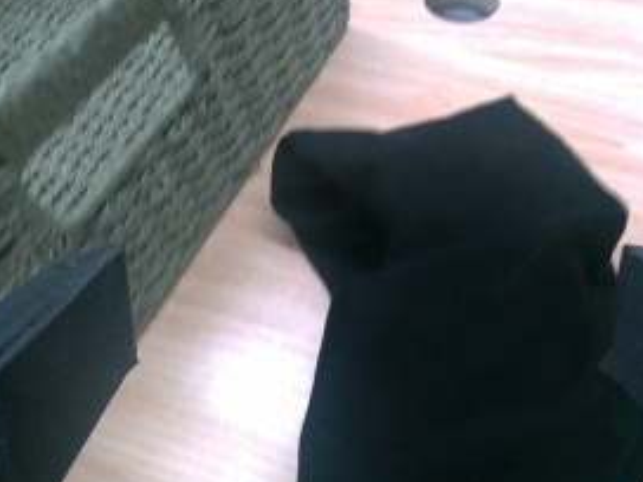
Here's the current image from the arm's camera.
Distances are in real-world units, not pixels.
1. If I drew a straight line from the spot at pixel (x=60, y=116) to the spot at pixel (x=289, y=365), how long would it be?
12.6 centimeters
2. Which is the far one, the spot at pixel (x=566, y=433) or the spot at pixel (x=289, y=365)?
The spot at pixel (x=289, y=365)
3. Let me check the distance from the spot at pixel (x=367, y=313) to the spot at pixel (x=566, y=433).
6.4 centimeters
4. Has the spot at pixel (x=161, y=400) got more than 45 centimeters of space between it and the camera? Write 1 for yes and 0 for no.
0
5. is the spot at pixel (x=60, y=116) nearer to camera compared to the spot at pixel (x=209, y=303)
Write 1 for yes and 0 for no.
1
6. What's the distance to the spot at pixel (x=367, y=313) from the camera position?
15.3 centimeters
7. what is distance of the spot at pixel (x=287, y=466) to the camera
19.4 centimeters
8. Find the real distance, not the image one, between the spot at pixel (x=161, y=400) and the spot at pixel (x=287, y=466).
5.8 centimeters
